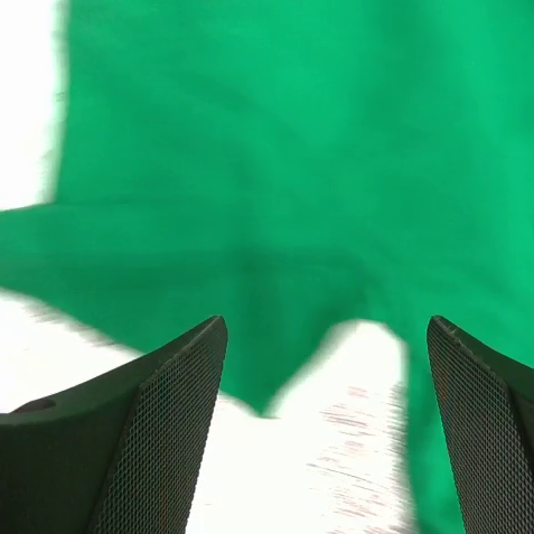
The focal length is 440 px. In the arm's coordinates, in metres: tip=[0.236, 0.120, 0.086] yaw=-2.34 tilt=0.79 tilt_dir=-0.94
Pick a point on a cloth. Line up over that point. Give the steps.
Cloth: pixel (290, 167)
Spot straight below the gripper: (305, 296)
Error right in the picture: about -0.007 m
Error up in the picture: about 0.062 m
Picture right, in the arm's axes = (cos(yaw), sin(yaw)) = (cos(-2.34), sin(-2.34)) = (-0.696, -0.718)
Picture up, in the arm's axes = (-sin(yaw), cos(yaw)) = (0.718, -0.696)
Move = error right * picture right + error up * picture up = -0.007 * (-0.696, -0.718) + 0.062 * (0.718, -0.696) = (0.049, -0.038) m
Target = tip + move = (0.236, 0.120) + (0.049, -0.038) = (0.285, 0.082) m
Distance to move = sqrt(0.049^2 + (-0.038)^2) = 0.062 m
Already lined up (within 0.02 m)? 0.062 >= 0.02, so no
